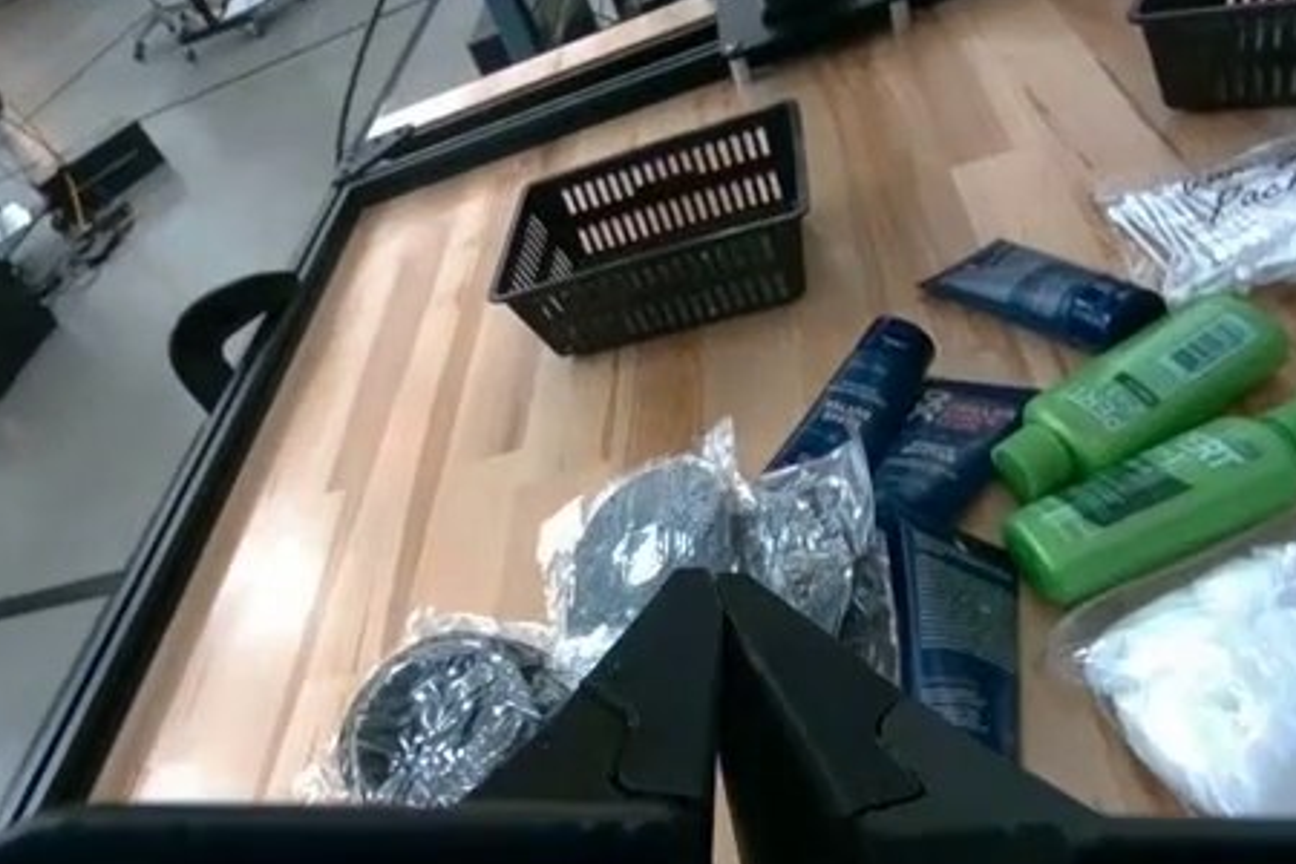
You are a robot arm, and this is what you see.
Prompt: the dark blue tube near 1055,298, width
In meters, please.
Response: ~0.029 metres.

Prompt: Which of the two, the basket near 689,257 or the dark blue tube near 1055,298, is further from the camera?
Response: The basket.

Prompt: How long is the basket near 689,257, measured along its longest visible side, in meters?
Response: ~0.173 metres.

